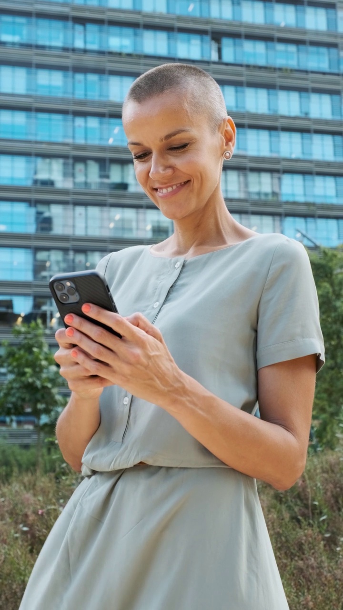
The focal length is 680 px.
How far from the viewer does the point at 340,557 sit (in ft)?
7.13

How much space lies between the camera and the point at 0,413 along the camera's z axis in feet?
34.1

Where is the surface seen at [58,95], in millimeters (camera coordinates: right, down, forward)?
(-2534, -4721, 15375)

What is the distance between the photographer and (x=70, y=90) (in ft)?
51.0

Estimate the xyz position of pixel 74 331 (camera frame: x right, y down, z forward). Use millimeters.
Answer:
(-85, 23, 596)

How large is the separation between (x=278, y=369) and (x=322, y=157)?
17.2 metres

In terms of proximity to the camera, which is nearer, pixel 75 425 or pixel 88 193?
pixel 75 425

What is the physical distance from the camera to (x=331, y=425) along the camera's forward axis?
843 cm

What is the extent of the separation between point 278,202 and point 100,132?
14.6 ft

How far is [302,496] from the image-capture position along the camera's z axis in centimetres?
284

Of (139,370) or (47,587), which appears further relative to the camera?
(47,587)

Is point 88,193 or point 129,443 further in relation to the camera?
point 88,193

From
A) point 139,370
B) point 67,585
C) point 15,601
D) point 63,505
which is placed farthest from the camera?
point 63,505

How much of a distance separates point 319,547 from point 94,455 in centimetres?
175

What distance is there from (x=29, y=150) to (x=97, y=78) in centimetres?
250

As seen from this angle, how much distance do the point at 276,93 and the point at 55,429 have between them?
1722 centimetres

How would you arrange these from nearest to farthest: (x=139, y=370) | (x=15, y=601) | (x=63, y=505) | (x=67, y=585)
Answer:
(x=139, y=370) < (x=67, y=585) < (x=15, y=601) < (x=63, y=505)

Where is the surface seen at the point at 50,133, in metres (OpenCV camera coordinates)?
(-2.68, -3.82, 15.20)

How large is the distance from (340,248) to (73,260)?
5.70 metres

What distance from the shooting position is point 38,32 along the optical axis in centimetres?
1555

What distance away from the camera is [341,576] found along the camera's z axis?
201 cm

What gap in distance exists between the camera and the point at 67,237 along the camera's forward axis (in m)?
14.6

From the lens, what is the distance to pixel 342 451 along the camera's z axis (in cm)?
320
